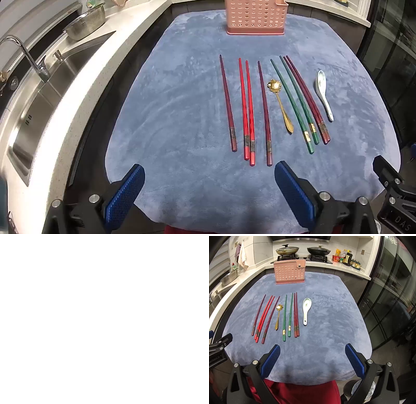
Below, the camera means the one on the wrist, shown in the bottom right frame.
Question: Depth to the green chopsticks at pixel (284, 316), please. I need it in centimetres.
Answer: 28.5 cm

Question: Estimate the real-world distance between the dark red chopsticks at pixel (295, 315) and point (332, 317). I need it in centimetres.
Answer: 14.0 cm

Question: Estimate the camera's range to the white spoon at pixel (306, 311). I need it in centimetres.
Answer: 30.8 cm

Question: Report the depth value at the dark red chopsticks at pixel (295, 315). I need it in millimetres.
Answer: 298 mm

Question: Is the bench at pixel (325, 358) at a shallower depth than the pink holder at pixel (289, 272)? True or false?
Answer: true

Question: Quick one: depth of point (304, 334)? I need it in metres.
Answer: 0.253 m

